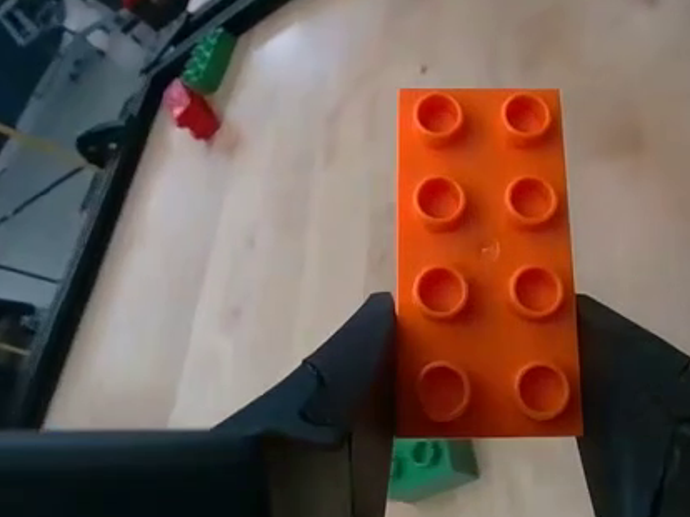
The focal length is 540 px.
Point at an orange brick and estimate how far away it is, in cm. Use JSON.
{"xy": [487, 339], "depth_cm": 8.9}
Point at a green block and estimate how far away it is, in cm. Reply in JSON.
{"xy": [432, 462], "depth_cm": 18.2}
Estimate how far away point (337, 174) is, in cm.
32.5
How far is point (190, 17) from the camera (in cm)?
58.0
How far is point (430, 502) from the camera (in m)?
0.197
